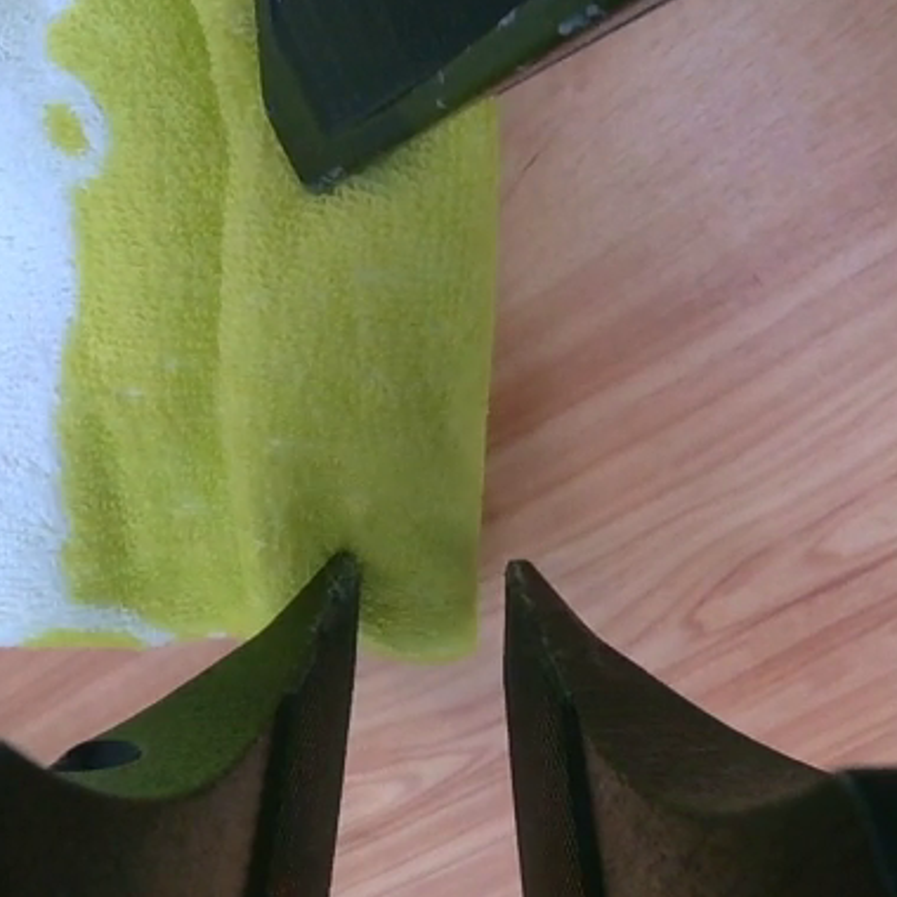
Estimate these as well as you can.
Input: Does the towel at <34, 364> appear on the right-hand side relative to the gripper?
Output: Nope.
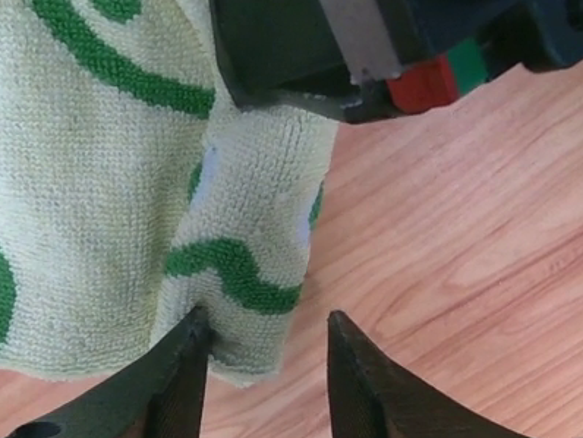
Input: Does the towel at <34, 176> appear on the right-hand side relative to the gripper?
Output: Nope.
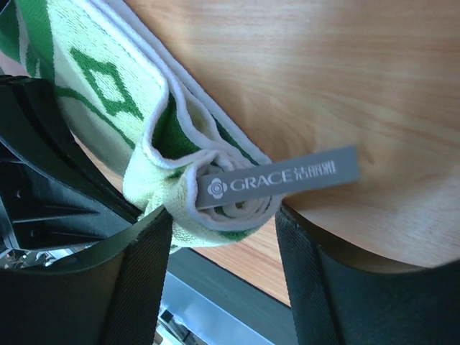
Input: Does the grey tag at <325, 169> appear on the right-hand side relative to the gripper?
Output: Yep.
